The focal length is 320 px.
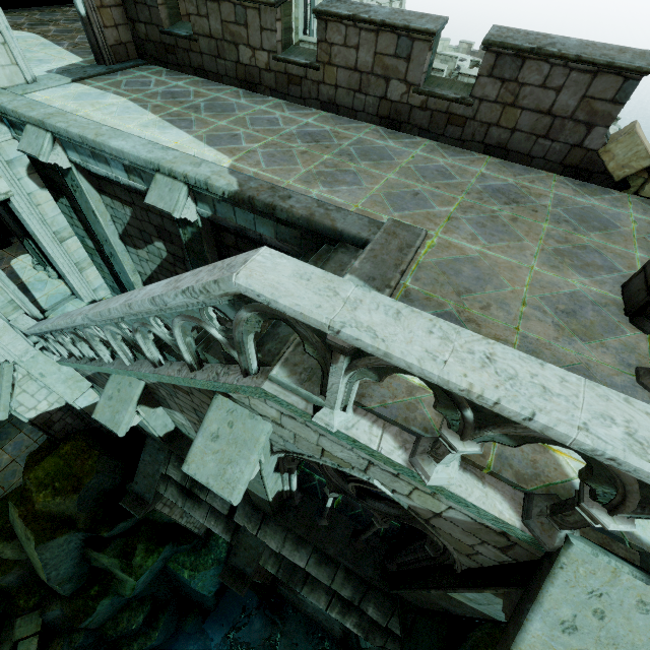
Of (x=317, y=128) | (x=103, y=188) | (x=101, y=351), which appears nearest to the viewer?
(x=101, y=351)

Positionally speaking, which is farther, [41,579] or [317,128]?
[41,579]

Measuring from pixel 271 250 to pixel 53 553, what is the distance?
1312cm

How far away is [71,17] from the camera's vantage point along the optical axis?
37.4ft

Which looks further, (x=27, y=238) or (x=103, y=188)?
(x=27, y=238)

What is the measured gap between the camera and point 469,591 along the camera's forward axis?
3.34 meters

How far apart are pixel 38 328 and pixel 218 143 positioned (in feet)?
17.0

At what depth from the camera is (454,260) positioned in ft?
13.7

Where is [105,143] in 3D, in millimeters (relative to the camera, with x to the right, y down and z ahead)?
(-3652, -3011, 5398)

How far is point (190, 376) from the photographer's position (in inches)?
151

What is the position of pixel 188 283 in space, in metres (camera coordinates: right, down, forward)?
(-1.00, -0.30, 2.37)

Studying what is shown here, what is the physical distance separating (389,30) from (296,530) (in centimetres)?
967

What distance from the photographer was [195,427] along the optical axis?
22.1 feet

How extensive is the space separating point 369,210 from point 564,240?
2801 mm

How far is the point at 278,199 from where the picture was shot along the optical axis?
4641mm

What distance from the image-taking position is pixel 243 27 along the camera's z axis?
689 cm

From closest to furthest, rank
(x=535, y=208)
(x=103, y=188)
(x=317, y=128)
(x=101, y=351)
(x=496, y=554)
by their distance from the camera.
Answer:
(x=496, y=554)
(x=535, y=208)
(x=101, y=351)
(x=317, y=128)
(x=103, y=188)

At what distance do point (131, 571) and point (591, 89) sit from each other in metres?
17.1

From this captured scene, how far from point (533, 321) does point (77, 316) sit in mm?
5717

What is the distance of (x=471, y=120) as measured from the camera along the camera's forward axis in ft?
19.9

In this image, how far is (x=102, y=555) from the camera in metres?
10.5

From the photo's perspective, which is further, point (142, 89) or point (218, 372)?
point (142, 89)

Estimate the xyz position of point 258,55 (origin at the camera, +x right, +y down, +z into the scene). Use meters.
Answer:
(-1.46, -5.91, 7.12)
